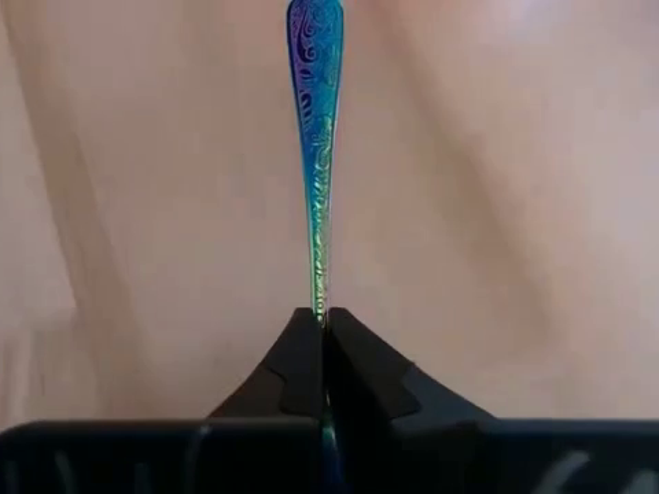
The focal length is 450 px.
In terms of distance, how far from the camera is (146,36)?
143 mm

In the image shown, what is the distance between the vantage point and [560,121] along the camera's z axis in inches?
6.33

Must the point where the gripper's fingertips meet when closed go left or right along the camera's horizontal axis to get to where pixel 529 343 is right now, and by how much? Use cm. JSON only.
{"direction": "right", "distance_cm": 5.9}

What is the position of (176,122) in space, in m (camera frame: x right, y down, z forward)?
(-0.049, -0.040, 0.137)

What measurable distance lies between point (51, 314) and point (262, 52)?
4.18 inches

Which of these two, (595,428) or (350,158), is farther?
(350,158)

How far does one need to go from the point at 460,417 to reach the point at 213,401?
0.077 meters

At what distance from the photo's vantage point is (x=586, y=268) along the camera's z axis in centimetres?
14.6

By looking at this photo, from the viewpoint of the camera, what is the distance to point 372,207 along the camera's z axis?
0.459ft

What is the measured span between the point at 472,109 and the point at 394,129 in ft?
0.097

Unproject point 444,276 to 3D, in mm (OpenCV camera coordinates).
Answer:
(34, 9, 138)

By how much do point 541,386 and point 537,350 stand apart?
10 millimetres

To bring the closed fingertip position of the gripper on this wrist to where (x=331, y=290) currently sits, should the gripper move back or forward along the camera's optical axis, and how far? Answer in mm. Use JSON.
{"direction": "forward", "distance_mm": 21}

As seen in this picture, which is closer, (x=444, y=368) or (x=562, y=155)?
(x=444, y=368)

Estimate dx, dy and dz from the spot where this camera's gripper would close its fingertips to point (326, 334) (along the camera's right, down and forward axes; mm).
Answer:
(0, -1, -19)

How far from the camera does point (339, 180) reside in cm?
14.1

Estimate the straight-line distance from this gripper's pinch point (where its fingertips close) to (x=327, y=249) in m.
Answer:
0.029

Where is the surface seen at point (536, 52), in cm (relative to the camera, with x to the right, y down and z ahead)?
(7.4, -7.0, 16.8)

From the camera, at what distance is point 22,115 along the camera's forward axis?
12.9 cm

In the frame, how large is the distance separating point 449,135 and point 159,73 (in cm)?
9.8

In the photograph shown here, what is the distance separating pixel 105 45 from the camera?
14.0 centimetres

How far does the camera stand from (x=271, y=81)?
0.146m

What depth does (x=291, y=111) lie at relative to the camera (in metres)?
0.145

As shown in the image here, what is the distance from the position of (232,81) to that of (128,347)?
0.295 ft

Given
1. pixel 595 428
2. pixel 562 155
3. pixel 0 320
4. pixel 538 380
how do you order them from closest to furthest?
1. pixel 595 428
2. pixel 0 320
3. pixel 538 380
4. pixel 562 155

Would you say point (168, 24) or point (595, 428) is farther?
point (168, 24)

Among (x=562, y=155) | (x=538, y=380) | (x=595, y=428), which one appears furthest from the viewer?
(x=562, y=155)
